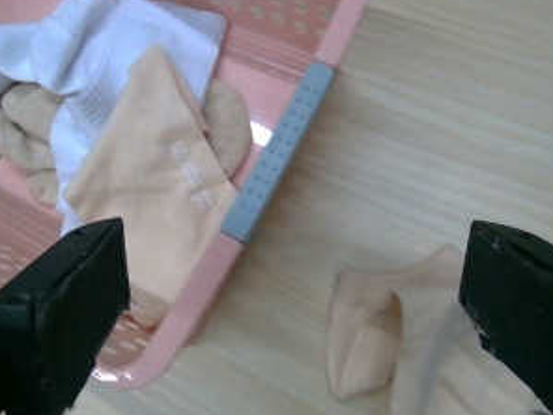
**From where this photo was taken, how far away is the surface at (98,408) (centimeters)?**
about 21.2cm

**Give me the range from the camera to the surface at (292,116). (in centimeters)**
about 15.8cm

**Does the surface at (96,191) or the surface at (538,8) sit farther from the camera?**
the surface at (538,8)

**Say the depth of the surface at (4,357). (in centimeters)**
about 5.8cm

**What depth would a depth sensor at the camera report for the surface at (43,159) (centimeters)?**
about 23.7cm

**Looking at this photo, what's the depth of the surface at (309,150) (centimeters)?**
about 24.4cm

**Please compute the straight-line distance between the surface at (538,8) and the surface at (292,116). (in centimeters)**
about 20.4cm

